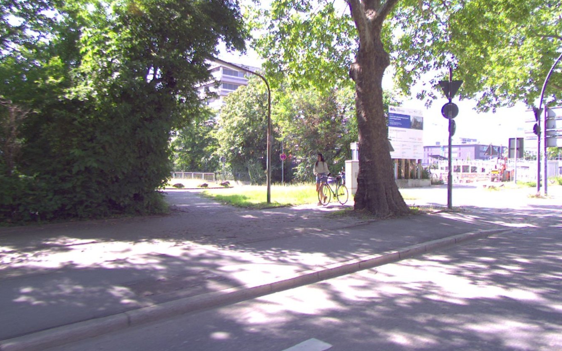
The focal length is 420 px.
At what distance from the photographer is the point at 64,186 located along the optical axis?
892 centimetres

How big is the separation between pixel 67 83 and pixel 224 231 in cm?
514

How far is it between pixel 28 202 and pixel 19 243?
206 centimetres

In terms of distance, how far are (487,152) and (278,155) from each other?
20822 mm

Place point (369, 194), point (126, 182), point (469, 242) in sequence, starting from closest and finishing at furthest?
point (469, 242), point (126, 182), point (369, 194)

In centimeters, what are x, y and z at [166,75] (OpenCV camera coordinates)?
(-302, -253, 1075)

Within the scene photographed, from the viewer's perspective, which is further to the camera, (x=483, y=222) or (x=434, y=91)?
(x=434, y=91)

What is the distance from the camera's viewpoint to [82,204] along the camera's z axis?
29.8ft

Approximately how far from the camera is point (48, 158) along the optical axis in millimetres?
9447

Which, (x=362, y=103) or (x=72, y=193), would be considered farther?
(x=362, y=103)

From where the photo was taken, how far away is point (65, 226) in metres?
8.77

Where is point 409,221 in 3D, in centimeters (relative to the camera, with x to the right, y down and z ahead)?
(312, 109, 1045)

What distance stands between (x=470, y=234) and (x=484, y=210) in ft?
20.3

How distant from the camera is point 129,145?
32.0 feet

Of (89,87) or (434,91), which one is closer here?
(89,87)

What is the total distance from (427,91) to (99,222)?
15787 mm

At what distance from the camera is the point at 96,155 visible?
30.5 feet

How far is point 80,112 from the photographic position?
31.0 ft

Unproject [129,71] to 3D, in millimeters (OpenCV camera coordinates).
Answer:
(-3441, -2273, 9225)

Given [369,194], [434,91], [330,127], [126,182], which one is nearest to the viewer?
[126,182]

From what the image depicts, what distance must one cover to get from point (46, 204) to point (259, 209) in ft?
18.8

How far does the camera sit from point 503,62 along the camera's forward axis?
88.3ft

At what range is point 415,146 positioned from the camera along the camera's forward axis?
122 ft
